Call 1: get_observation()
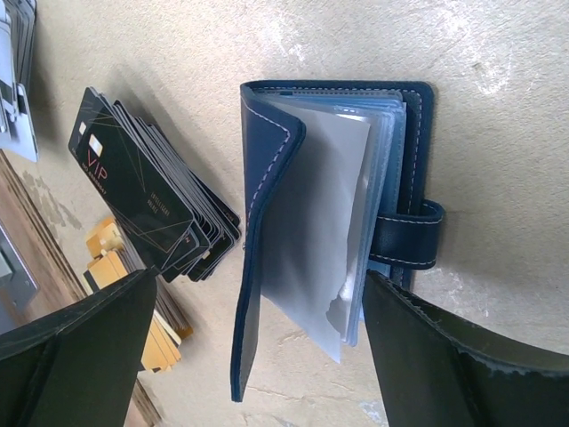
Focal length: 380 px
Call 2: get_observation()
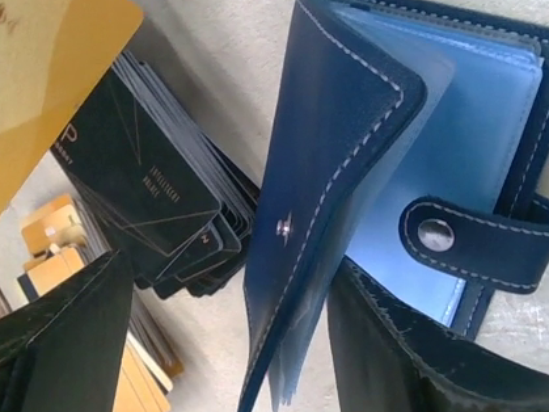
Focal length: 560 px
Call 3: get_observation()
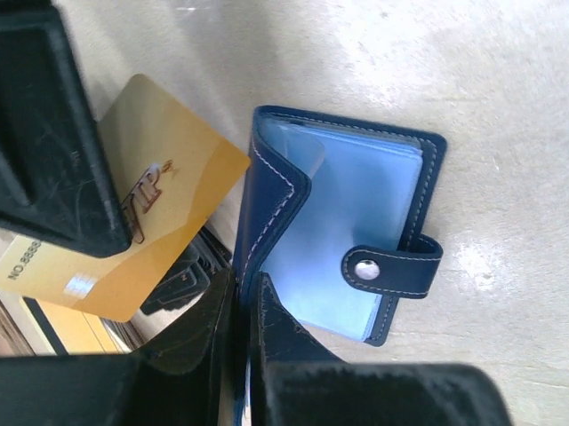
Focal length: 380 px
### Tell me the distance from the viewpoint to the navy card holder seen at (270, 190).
5 inches

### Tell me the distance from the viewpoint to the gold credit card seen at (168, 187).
5 inches

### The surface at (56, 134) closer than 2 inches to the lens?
no

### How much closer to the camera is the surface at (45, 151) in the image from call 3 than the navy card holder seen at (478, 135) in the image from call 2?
2 inches

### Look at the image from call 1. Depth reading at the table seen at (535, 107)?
5 inches

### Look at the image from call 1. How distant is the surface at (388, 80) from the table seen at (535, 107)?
2 inches

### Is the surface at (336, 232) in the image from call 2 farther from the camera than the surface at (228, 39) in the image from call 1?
no

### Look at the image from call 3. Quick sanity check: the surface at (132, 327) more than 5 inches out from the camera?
yes

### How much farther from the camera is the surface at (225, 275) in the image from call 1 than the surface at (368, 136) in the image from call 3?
3 inches

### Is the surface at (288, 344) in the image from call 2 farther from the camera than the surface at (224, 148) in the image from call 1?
no

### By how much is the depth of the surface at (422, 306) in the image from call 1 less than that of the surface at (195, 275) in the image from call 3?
3 inches

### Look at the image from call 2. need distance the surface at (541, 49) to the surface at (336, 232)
3 inches

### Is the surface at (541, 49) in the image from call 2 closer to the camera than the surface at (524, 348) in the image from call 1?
no

